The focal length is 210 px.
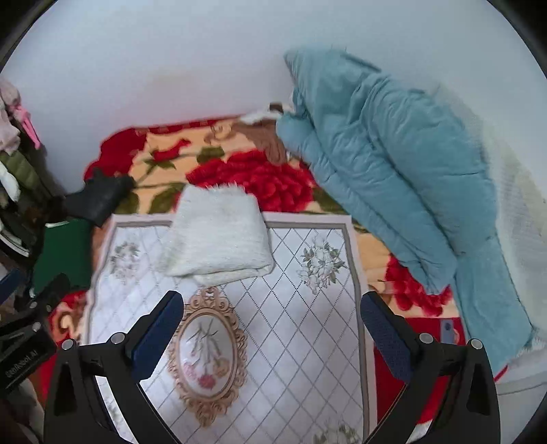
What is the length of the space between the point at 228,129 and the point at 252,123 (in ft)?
0.390

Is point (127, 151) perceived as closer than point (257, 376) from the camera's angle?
No

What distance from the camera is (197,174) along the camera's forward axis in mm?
710

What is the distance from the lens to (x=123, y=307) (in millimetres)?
437

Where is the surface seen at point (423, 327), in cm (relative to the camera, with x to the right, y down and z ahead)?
(43.3, 28.5, 45.0)

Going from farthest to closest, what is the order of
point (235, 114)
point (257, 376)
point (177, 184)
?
point (235, 114) → point (177, 184) → point (257, 376)

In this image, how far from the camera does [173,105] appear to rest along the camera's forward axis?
0.840 meters

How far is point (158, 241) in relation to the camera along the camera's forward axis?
0.555 metres

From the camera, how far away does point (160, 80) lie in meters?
0.701

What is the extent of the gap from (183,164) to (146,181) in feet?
0.541

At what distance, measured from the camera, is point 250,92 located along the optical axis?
0.844 meters

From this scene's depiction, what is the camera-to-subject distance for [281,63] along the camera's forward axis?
71.7 cm

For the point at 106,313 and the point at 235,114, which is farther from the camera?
the point at 235,114

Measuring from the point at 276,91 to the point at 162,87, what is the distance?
1.883ft

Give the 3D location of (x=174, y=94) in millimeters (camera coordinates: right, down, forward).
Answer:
(-502, -674, 792)

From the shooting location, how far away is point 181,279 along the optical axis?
496 mm

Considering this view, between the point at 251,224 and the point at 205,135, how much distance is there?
608 millimetres
